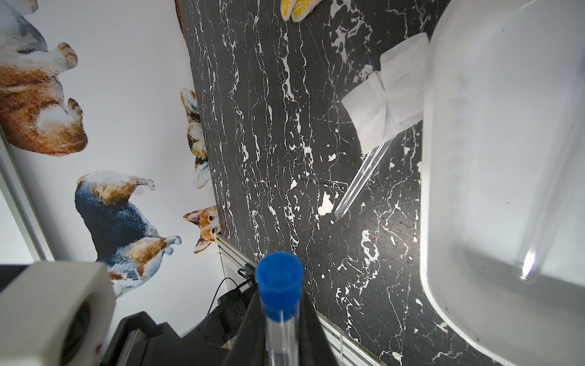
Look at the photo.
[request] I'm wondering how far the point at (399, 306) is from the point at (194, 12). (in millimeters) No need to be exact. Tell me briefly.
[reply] Looks like 687 millimeters.
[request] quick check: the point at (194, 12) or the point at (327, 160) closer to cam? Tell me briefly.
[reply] The point at (327, 160) is closer.
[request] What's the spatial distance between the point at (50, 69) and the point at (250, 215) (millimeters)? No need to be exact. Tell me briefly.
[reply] About 527 millimeters.
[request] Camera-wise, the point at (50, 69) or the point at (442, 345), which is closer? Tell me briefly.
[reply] The point at (442, 345) is in front.
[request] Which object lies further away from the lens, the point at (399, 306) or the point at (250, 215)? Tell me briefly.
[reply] Probably the point at (250, 215).
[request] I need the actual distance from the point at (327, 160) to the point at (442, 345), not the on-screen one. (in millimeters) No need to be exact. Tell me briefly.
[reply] It's about 251 millimeters.
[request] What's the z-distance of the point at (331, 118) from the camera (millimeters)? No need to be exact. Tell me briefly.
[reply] I'd estimate 281 millimeters.
